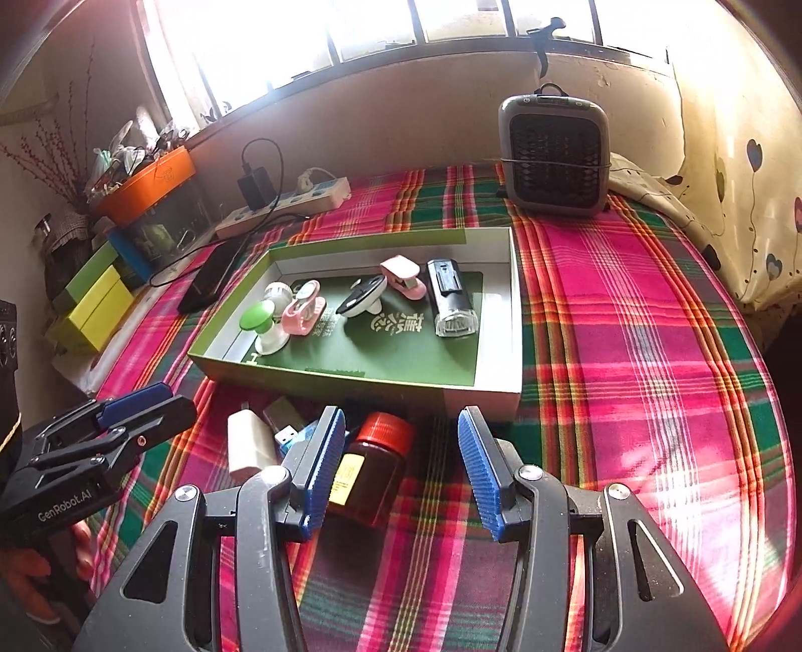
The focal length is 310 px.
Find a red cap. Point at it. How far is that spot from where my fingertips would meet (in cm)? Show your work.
Where the fingertips would meet: pixel (401, 421), depth ≈ 12.9 cm
Red cap: pixel (382, 429), depth ≈ 14.6 cm
Ahead = object depth - fingertip depth = 14.6 - 12.9 = 1.7 cm
Right of the fingertips ≈ -0.9 cm
Down from the fingertips ≈ 0.8 cm
Total distance = √(ahead² + right² + down²) = √(1.7² + (-0.9)² + 0.8²) = 2.1 cm
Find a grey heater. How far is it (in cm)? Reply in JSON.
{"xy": [555, 139], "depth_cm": 22.6}
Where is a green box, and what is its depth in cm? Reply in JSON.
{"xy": [221, 347], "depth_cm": 24.3}
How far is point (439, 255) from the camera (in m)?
0.256
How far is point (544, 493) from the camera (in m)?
0.067
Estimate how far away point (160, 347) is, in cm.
30.2
